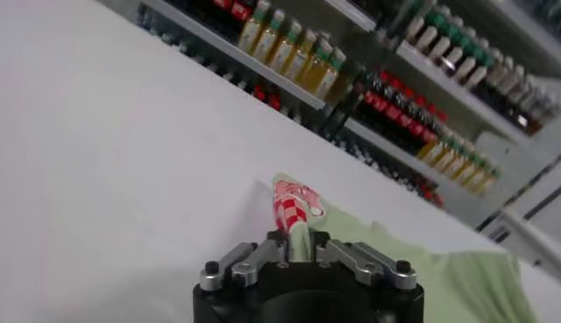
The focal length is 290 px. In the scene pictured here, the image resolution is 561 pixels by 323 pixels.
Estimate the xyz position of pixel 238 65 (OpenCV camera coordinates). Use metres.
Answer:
(-0.200, -0.481, 1.383)

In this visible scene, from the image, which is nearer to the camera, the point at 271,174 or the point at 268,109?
the point at 271,174

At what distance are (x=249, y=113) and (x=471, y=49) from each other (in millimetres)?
1194

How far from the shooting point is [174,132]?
27.9 centimetres

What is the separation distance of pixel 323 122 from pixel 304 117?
9.41 inches

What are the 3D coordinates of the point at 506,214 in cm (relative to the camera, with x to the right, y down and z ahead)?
(101.4, 21.7, 128.7)

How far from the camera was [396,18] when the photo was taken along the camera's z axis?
39.51 inches

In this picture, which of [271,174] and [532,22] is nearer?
[271,174]

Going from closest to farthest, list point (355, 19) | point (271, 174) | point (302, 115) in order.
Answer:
point (271, 174), point (355, 19), point (302, 115)

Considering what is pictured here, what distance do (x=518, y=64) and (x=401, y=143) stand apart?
0.850 meters

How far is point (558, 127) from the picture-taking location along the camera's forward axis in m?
1.311

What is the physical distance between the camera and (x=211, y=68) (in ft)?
4.104

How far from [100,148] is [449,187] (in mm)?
1537

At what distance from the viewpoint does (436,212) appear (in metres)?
0.576

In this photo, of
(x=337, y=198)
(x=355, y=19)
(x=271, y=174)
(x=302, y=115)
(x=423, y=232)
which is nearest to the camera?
(x=271, y=174)

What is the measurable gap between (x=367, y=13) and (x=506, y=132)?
860mm

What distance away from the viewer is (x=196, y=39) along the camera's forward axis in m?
1.327

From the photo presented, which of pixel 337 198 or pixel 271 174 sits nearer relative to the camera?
pixel 271 174

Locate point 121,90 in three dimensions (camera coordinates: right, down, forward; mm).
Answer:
(-156, -73, 281)

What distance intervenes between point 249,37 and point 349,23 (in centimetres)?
51.8

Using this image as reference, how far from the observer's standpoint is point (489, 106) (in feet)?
4.261

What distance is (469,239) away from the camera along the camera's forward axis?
1.869ft

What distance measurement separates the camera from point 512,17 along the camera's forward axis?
1.150 meters
